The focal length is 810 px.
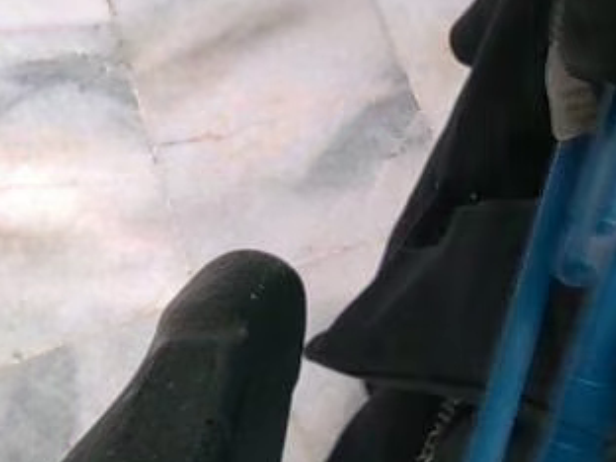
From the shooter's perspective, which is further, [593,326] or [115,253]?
[115,253]

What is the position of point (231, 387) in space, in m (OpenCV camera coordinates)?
(-0.006, 0.014, 0.070)

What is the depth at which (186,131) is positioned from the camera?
963 mm

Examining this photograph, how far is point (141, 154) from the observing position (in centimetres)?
94.9

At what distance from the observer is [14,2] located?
103.9cm

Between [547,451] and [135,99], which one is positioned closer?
[547,451]

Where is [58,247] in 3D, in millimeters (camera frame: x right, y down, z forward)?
(-263, 19, 897)

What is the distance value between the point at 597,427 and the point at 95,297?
0.81 meters

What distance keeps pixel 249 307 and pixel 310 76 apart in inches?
36.86

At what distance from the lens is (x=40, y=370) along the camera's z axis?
2.739ft

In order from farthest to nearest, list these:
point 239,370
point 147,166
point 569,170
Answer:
point 147,166
point 569,170
point 239,370

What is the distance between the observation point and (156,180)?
0.93 meters

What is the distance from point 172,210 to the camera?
3.013 ft

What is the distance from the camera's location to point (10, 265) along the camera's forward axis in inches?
34.89

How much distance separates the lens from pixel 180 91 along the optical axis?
0.99 metres

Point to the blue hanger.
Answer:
(605, 308)

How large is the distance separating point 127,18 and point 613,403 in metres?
1.01

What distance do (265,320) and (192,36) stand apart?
0.98 m
